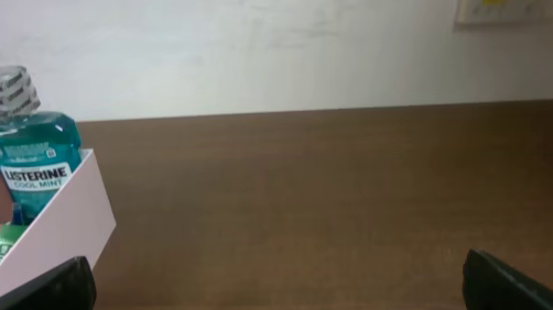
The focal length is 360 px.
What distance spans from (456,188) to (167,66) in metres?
0.461

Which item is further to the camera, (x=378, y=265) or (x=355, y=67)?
(x=355, y=67)

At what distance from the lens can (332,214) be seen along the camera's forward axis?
39.1cm

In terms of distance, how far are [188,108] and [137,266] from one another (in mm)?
349

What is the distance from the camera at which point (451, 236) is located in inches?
14.13

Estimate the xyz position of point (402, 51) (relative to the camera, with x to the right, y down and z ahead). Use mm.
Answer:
(211, -174, 599)

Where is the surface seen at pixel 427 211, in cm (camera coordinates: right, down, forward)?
(16.4, 6.1, 39.3)

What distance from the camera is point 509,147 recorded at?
51.3 centimetres

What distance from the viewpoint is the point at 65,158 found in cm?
29.9

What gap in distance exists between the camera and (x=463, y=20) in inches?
22.34

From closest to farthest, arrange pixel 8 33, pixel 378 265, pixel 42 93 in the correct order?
pixel 378 265, pixel 8 33, pixel 42 93

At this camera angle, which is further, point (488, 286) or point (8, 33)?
point (8, 33)

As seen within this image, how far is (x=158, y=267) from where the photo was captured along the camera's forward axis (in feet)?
1.074

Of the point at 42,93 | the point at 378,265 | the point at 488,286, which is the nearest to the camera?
the point at 488,286

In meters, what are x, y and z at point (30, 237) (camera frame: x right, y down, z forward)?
(-0.167, 0.057, 0.237)

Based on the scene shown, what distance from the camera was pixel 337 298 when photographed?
11.74 inches

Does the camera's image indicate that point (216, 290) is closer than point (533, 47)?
Yes

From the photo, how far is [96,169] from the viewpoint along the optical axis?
0.336m

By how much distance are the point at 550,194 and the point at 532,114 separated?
25.1cm

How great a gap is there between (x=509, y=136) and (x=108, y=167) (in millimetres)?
584

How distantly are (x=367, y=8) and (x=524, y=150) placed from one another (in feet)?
1.008

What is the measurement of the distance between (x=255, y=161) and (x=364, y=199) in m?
0.157

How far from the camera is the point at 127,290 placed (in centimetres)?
30.5
